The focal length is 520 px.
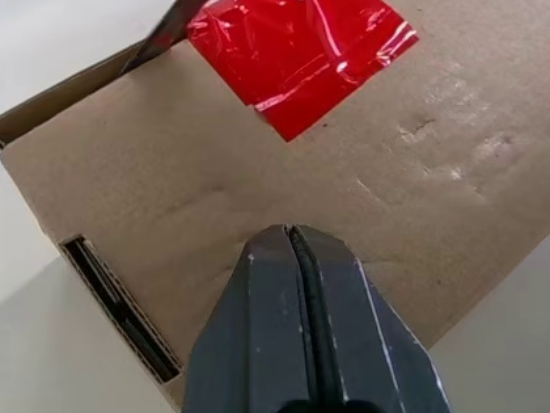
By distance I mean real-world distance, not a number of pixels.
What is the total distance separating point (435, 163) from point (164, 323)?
2.51 inches

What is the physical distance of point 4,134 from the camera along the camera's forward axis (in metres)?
0.112

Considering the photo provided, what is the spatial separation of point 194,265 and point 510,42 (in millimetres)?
91

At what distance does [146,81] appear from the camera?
11.5 centimetres

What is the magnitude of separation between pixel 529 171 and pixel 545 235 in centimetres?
1.4

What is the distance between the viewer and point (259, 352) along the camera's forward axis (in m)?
0.061

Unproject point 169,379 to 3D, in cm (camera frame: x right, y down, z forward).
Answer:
(-1.9, 3.1, 9.1)

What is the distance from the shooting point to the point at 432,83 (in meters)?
0.117

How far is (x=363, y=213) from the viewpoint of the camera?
0.344ft

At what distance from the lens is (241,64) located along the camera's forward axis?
11.7 centimetres

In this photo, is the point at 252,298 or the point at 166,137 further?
the point at 166,137

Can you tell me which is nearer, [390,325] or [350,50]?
[390,325]

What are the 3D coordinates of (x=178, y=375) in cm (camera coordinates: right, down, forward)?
(-1.7, 3.0, 9.0)

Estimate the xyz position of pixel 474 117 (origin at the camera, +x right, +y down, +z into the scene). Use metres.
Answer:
(0.043, -0.019, 0.114)

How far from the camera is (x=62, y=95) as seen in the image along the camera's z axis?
0.377ft

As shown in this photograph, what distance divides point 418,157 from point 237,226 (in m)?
0.041

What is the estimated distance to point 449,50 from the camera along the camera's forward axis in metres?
0.121

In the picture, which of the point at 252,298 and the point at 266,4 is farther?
the point at 266,4

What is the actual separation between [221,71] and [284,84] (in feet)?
0.047

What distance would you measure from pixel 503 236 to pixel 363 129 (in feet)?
0.117

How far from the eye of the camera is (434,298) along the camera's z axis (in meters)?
0.098
